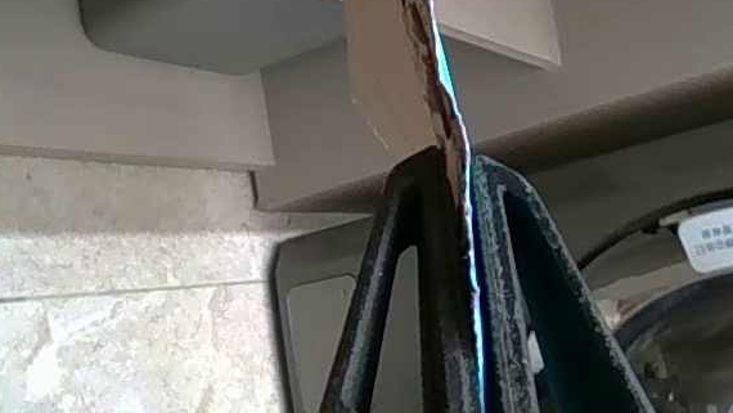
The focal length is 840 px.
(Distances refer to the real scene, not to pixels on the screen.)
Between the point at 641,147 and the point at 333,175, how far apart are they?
37.4cm

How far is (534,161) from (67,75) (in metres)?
0.504

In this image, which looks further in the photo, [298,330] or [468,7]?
[298,330]

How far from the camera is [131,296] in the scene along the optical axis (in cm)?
93.2

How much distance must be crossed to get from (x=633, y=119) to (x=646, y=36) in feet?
0.254

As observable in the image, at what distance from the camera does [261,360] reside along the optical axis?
1057 millimetres

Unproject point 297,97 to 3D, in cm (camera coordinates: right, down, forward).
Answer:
(-8.5, -13.7, 104.3)

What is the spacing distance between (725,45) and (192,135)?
597 mm

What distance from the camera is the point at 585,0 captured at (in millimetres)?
814

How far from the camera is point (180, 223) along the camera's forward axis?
3.298 feet

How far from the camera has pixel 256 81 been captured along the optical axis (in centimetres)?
109.7

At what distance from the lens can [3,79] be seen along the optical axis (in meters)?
0.836

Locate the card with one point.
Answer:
[383, 26]

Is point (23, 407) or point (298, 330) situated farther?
point (298, 330)

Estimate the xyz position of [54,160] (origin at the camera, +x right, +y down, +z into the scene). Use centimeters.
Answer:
(-33.4, -5.0, 90.0)

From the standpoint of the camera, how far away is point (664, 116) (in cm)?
78.4

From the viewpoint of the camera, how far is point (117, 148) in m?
0.921
